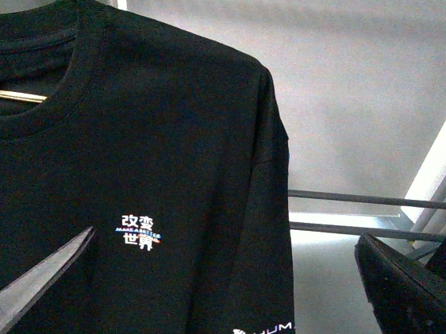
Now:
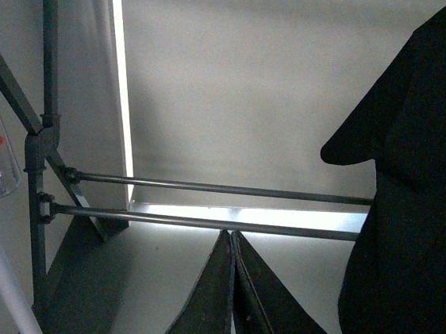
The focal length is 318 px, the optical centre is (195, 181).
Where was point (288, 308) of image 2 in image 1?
on the gripper
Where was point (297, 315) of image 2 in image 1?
on the gripper
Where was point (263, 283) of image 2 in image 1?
on the gripper
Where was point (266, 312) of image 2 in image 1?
on the gripper
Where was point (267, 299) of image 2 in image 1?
on the gripper
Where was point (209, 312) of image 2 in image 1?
on the gripper
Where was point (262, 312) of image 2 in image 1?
on the gripper
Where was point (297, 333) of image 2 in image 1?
on the gripper
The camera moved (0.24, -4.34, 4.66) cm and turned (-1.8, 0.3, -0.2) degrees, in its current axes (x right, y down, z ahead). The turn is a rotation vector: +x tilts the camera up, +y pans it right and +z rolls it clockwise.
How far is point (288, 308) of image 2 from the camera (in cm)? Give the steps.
Match in image 1: it moves with the camera, so can't triangulate
Depth by eye ≈ 6.8 cm
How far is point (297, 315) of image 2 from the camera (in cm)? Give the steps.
Match in image 1: it moves with the camera, so can't triangulate
Depth by eye ≈ 6.7 cm
